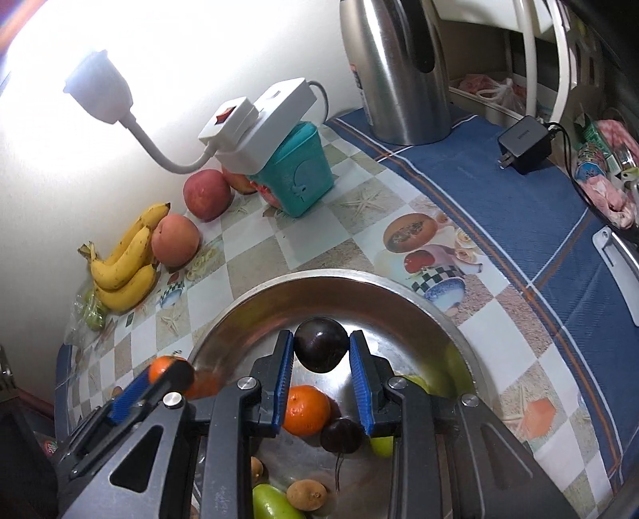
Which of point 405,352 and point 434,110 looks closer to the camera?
point 405,352

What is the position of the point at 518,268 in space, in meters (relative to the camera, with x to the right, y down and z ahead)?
(0.168, -0.005, 0.155)

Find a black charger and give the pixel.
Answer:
(525, 144)

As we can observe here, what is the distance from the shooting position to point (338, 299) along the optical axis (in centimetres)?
18.4

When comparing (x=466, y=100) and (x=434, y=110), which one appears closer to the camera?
(x=434, y=110)

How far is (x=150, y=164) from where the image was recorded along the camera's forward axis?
0.313 m

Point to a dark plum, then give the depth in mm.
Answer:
(320, 349), 112 mm

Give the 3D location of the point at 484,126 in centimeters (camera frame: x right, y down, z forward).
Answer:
(24.8, -22.0, 25.2)

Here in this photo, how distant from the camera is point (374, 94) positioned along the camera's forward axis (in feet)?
0.796

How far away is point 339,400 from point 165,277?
0.996 feet

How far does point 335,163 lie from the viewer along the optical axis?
0.303 meters

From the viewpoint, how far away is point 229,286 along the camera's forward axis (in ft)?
0.835

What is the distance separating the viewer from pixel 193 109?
0.288 m

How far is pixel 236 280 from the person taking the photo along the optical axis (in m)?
0.255

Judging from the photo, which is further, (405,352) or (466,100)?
(466,100)

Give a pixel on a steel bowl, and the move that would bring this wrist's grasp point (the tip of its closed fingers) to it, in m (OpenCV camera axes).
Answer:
[445,322], offset (0.076, -0.008, 0.003)

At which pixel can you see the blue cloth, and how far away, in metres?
(519, 224), 0.171 metres

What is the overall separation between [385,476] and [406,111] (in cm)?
36.9

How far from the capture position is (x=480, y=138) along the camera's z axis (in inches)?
9.56

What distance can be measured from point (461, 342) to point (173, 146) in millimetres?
451

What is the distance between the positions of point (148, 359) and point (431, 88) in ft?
1.614
